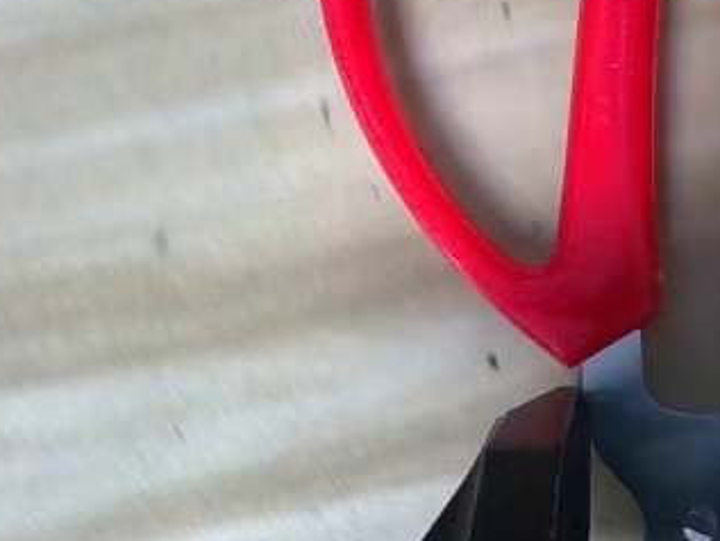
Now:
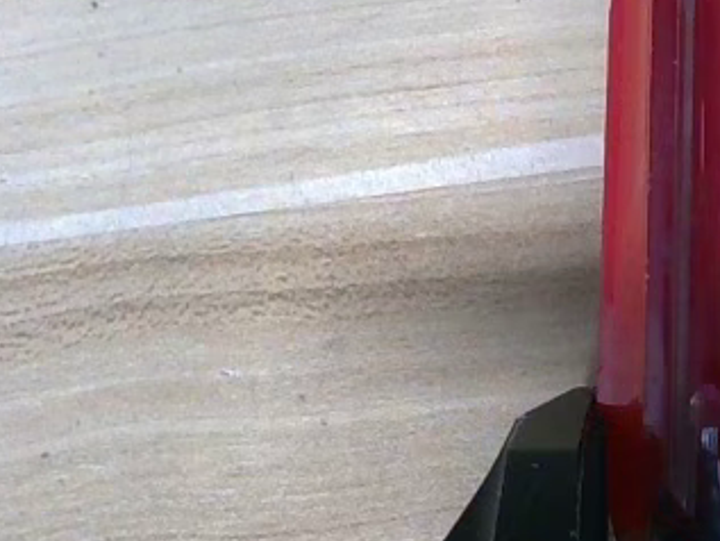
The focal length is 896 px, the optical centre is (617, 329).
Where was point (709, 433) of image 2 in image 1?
moved
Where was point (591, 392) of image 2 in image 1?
on the gripper
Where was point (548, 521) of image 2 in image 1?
on the gripper
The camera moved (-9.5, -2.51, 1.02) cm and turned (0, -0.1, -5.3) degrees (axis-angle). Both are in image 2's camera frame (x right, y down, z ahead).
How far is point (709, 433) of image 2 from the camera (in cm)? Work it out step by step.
In image 1: it moved, so can't triangulate
Depth by eye ~ 8.7 cm
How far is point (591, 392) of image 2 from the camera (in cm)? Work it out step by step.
In image 1: it moves with the camera, so can't triangulate
Depth by eye ~ 9.3 cm
